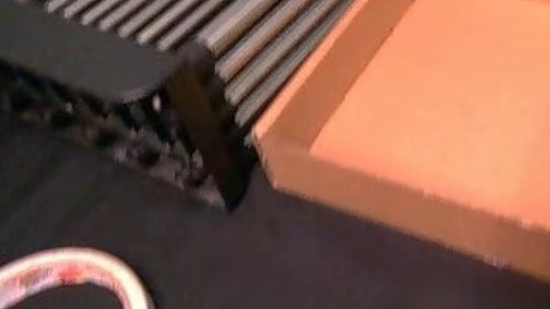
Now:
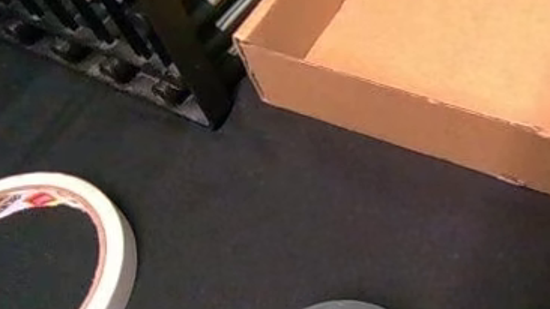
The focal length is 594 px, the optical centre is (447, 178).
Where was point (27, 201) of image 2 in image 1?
[58, 276]
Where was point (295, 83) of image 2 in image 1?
[305, 172]
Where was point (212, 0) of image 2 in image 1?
[234, 101]
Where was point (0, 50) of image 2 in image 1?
[29, 133]
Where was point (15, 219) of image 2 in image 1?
[46, 293]
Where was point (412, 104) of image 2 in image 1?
[410, 194]
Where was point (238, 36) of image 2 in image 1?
[257, 132]
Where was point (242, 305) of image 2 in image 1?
out of view
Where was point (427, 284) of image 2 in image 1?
out of view
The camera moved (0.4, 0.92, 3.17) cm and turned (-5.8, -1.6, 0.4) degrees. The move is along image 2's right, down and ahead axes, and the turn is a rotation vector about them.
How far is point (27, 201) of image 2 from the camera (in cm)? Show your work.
In image 1: (58, 276)
Lens distortion: small
With the camera's turn undone = (58, 276) rotated by (5.8, 1.6, -0.4) degrees = (86, 216)
Parallax in x = 86 - 27 = 59 px
Pixels from centre = 86 - 447 = -361 px
Depth = (focal length * move right - pixels from centre * move ahead) / parallax = (594 * 0.4 - (-361) * 3.17) / 59 = (237.6 - (-1144.37)) / 59 = 1381.97 / 59 = 23.4 cm
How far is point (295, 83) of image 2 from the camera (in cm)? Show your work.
In image 1: (305, 172)
Lens distortion: small
With the camera's turn undone = (305, 172) rotated by (5.8, 1.6, -0.4) degrees = (321, 113)
Parallax in y = 113 - 83 = 30 px
Pixels from centre = 113 - 178 = -65 px
Depth = (focal length * move down - pixels from centre * move ahead) / parallax = (594 * 0.92 - (-65) * 3.17) / 30 = (546.48 - (-206.05)) / 30 = 752.53 / 30 = 25.1 cm
